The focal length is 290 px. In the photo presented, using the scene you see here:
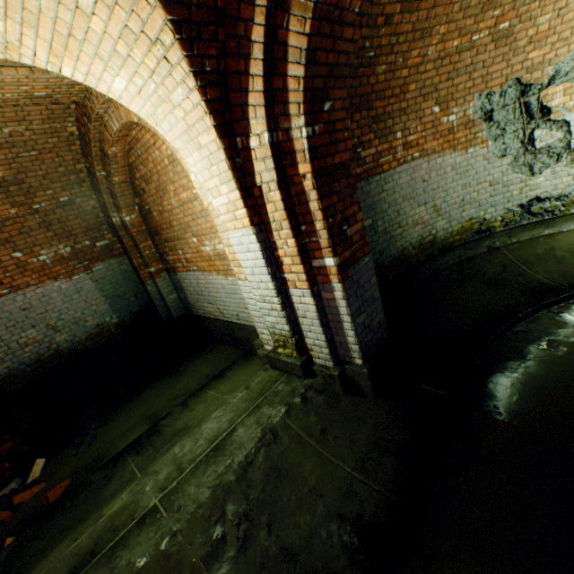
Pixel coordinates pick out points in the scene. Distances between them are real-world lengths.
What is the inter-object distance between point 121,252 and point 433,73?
6755 mm

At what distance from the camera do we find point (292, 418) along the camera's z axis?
3.02 m

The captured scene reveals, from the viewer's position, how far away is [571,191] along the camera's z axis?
15.7ft

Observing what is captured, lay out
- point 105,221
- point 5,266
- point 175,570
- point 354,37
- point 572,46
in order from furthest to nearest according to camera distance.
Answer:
1. point 105,221
2. point 5,266
3. point 572,46
4. point 354,37
5. point 175,570

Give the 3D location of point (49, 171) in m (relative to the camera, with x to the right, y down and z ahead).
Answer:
(-4.30, -2.09, 5.20)

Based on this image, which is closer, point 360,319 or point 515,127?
point 360,319

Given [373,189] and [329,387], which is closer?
[329,387]

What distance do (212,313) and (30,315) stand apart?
11.2ft

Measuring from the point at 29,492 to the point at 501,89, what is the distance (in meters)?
8.77

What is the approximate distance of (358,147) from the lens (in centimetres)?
392

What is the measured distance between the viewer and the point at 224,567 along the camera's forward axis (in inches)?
83.1

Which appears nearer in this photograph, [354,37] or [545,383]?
[354,37]

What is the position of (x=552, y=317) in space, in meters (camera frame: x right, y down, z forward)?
(3.51, 0.41, 3.79)

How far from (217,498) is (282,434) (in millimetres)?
773

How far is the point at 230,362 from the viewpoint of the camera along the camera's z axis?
5.29 metres

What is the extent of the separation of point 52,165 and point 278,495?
6353 millimetres

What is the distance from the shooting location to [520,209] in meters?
5.04

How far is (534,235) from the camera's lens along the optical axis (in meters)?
5.08

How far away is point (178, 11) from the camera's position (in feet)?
6.35

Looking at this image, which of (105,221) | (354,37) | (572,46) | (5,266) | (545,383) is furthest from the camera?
(105,221)

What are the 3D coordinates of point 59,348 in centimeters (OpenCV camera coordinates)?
(-463, 125, 585)

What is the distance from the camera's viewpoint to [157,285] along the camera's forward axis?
6594 mm

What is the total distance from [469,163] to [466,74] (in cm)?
126
